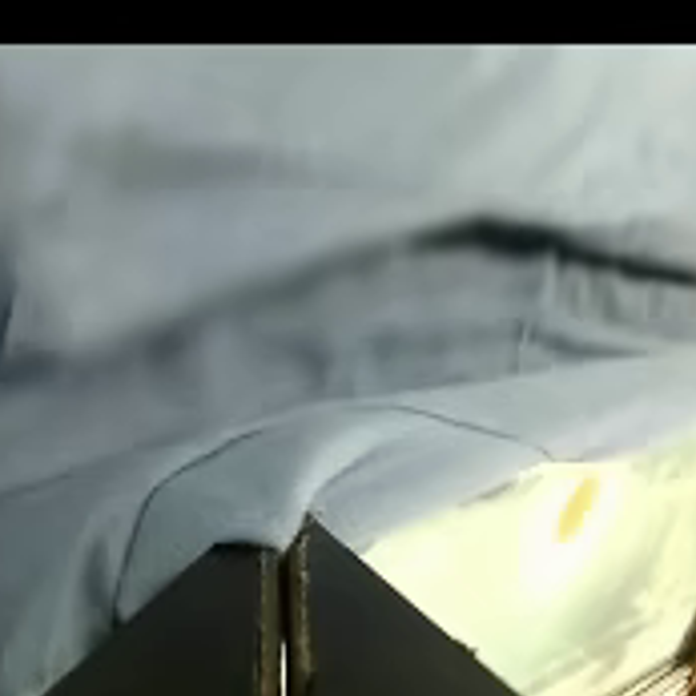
more distant of the point at (673, 633) / the point at (537, 673):
point at (673, 633)
farther of the point at (22, 356) and the point at (693, 516):
point at (693, 516)
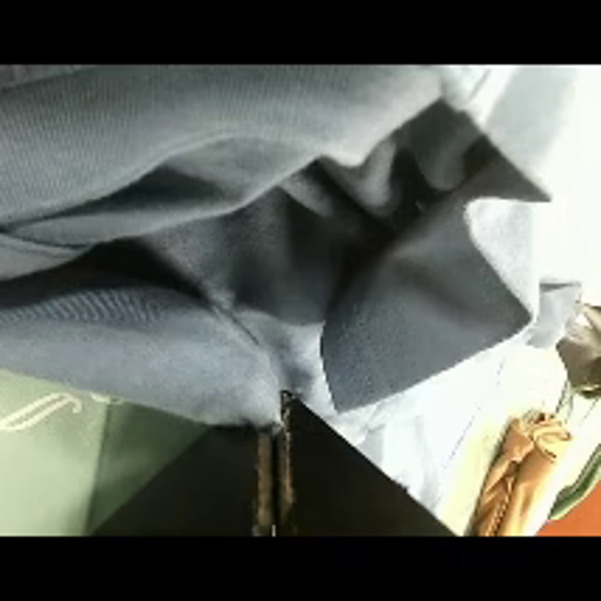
more distant of the point at (535, 512) / the point at (447, 501):
point at (535, 512)
farther of the point at (568, 487) and the point at (9, 461):
point at (568, 487)
